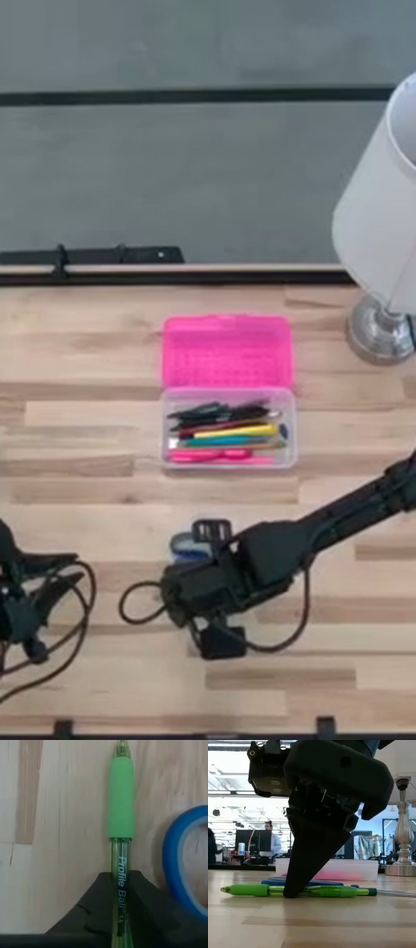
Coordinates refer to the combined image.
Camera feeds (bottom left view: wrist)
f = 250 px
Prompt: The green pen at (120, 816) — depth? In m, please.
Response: 0.088 m

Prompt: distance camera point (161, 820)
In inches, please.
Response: 3.8 in

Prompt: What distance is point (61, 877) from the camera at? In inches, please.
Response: 3.9 in

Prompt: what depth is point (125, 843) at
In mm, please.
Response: 90 mm

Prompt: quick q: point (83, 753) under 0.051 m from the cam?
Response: No

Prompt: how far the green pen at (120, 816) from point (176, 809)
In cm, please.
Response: 2.4 cm

